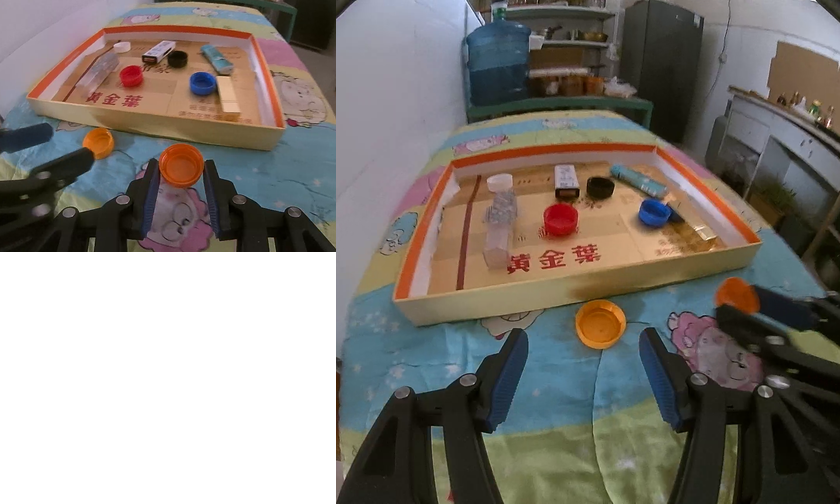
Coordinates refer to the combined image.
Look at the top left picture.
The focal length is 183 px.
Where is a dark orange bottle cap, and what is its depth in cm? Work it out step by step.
Location: (181, 165)
Endpoints: (176, 143), (187, 187)
Apparent span = √((187 - 176)² + (187 - 143)²) = 45 px
Physical span ≈ 3.1 cm
Distance from the camera = focal length · physical span / apparent span = 183 · 3.1 / 45 = 12.6 cm
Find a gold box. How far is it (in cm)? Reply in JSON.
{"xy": [227, 96], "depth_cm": 18.6}
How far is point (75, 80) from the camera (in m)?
0.242
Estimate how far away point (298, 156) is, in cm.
15.4
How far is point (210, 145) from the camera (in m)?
0.165
